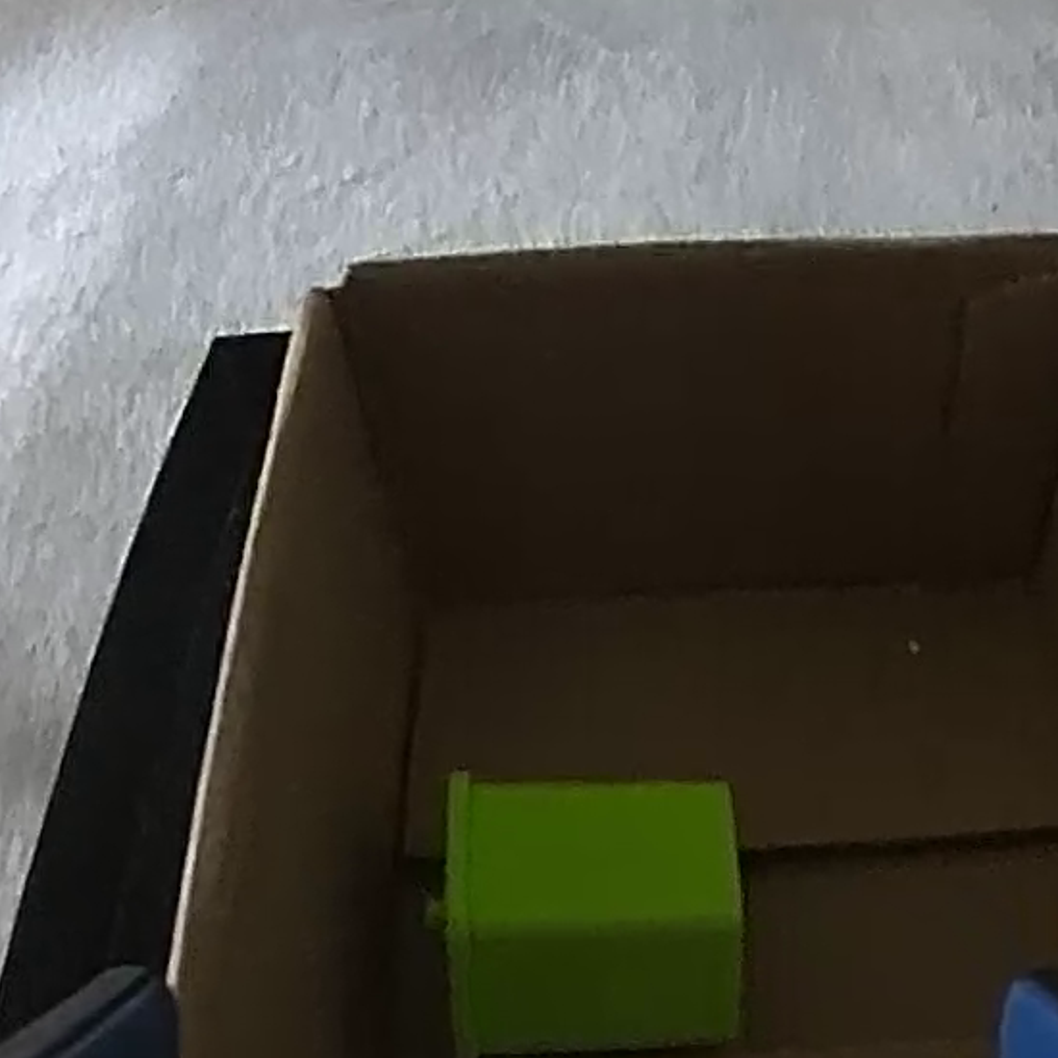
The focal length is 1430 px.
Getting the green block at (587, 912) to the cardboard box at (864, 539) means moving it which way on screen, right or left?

Right.

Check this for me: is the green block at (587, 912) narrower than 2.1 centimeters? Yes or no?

No.

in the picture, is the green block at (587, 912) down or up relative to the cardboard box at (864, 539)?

Down.

